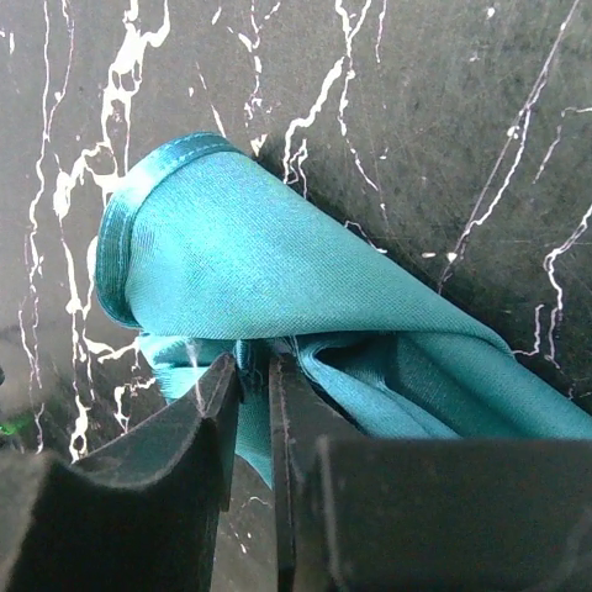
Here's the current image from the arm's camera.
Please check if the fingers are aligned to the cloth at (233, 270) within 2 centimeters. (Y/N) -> N
